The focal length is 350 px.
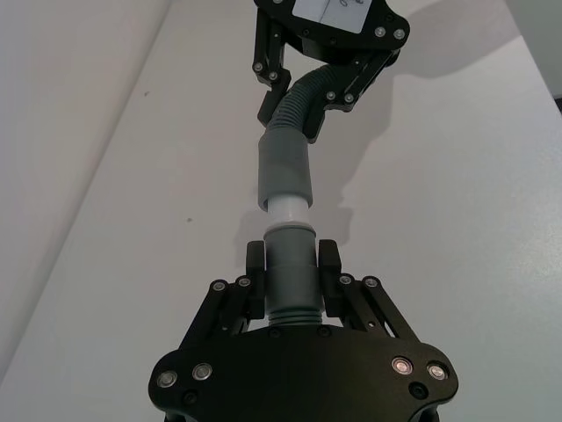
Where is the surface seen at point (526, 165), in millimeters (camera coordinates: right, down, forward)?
(214, -41, 298)

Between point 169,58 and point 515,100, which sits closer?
point 515,100

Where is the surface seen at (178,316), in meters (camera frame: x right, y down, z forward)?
(-0.084, 0.086, 0.285)

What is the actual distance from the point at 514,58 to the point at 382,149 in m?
0.190

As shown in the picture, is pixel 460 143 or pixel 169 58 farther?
pixel 169 58

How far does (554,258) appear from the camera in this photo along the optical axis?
248 mm

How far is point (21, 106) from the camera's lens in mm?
436

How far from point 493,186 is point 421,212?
65mm

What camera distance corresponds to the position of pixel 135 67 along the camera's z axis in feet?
2.044

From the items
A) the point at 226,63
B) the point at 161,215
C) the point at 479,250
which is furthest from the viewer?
the point at 226,63

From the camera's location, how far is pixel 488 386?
0.210 m

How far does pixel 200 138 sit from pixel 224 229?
0.527ft

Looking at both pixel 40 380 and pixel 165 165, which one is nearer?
pixel 40 380

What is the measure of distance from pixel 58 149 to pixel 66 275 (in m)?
0.213

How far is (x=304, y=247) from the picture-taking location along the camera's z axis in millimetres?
153

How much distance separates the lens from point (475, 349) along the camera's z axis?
0.225 meters

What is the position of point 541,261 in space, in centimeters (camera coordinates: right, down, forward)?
(19.0, 3.6, 24.9)

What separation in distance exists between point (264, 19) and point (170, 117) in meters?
0.333

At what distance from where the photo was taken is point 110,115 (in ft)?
1.848

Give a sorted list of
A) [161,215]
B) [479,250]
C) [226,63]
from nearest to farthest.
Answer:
1. [479,250]
2. [161,215]
3. [226,63]

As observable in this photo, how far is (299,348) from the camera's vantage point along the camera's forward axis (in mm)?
102

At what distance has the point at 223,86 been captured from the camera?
0.510 meters

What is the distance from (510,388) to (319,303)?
155 mm
